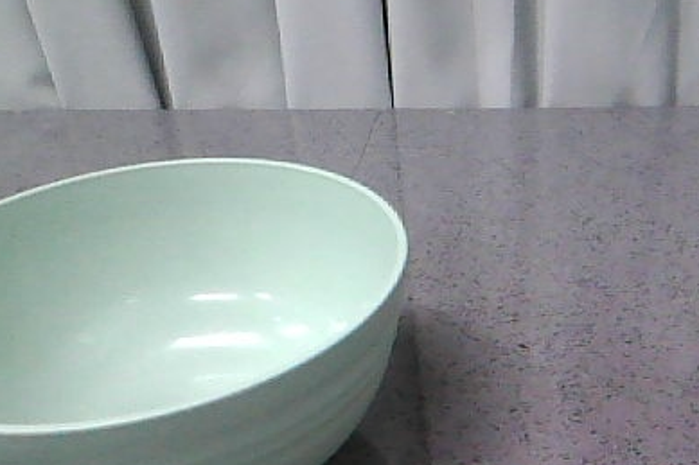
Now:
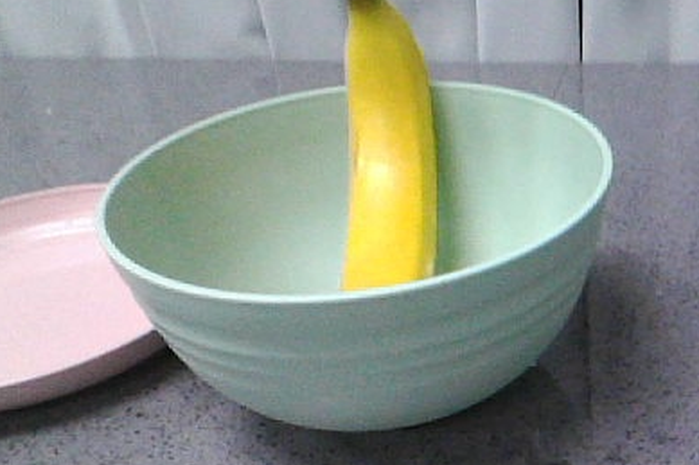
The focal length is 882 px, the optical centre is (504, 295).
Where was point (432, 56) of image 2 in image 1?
[239, 104]
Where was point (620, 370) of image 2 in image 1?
[432, 439]
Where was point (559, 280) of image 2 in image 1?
[355, 370]
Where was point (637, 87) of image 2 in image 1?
[448, 134]
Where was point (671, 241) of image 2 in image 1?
[481, 297]
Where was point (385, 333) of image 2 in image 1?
[169, 446]
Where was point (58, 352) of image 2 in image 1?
out of view
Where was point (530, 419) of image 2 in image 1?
out of view
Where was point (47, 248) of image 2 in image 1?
out of view
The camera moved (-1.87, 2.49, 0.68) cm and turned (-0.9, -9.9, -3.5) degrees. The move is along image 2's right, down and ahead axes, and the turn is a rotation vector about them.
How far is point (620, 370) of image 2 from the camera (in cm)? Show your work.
Match in image 1: (432, 439)
Lens distortion: small
Corrected for the turn = (432, 439) rotated by (0.9, 9.9, 3.5) degrees = (576, 425)
Shift in y = 425 - 370 = 55 px
Pixels from centre = 425 - 295 = 130 px
Depth = (focal length * move down - pixels from centre * move ahead) / shift = (882 * 2.49 - 130 * 0.68) / 55 = (2196.18 - 88.4) / 55 = 2107.78 / 55 = 38.3 cm
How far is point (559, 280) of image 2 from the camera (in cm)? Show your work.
Match in image 1: (355, 370)
Lens distortion: small
Corrected for the turn = (355, 370) rotated by (0.9, 9.9, 3.5) degrees = (505, 351)
Shift in y = 351 - 280 = 71 px
Pixels from centre = 351 - 295 = 56 px
Depth = (focal length * move down - pixels from centre * move ahead) / shift = (882 * 2.49 - 56 * 0.68) / 71 = (2196.18 - 38.08) / 71 = 2158.1 / 71 = 30.4 cm
